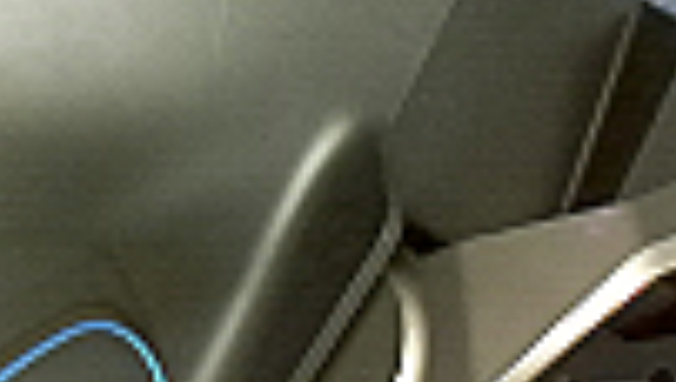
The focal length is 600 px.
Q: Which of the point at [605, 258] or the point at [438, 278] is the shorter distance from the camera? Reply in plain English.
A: Looks like the point at [605, 258].
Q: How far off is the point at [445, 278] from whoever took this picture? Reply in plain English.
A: The depth is 28.1 centimetres.
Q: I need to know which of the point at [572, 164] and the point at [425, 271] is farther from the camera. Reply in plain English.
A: The point at [572, 164] is the farther one.
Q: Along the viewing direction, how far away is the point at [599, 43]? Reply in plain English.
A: Approximately 45.8 centimetres.
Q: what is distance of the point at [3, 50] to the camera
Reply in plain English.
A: I'd say 23.2 centimetres.
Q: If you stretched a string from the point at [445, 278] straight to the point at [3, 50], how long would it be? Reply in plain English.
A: Straight line: 21.6 centimetres.
